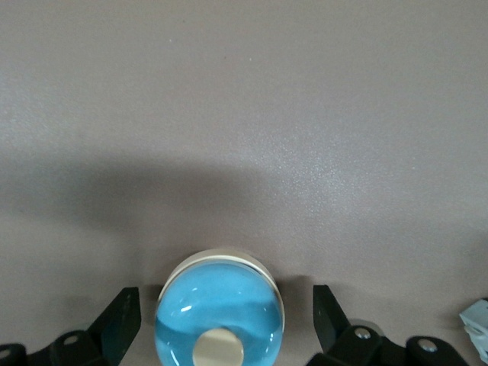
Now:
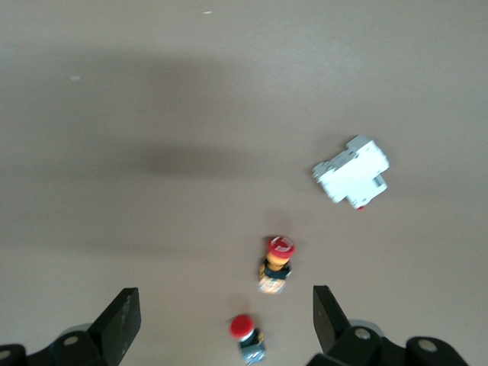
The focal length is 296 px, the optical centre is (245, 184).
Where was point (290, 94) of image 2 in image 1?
[410, 139]
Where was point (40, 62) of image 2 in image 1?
out of view
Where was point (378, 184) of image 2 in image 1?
out of view
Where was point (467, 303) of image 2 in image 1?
out of view
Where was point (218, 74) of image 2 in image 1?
[258, 77]
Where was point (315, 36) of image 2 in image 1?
[468, 27]
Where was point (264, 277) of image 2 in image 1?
out of view
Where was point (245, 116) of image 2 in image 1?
[309, 175]
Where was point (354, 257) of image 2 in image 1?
out of view
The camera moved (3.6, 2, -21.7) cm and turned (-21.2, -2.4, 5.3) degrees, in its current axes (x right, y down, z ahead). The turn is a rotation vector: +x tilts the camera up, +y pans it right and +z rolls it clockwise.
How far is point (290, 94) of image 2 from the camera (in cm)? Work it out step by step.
Same point in image 1: (410, 139)
Lens distortion: small
Corrected for the turn = (410, 139) rotated by (21.2, 2.4, -5.3) degrees = (443, -9)
Shift in x = 443 - 290 = 153 px
Pixels from centre = 443 - 245 = 198 px
Depth = (focal length * move right - pixels from centre * move ahead) / shift = (296 * 3.6 - 198 * (-21.7)) / 153 = (1065.6 - (-4296.6)) / 153 = 5362.2 / 153 = 35.0 cm
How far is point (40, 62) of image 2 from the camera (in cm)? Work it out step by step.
Same point in image 1: out of view, so can't triangulate
Depth ~ 32.8 cm
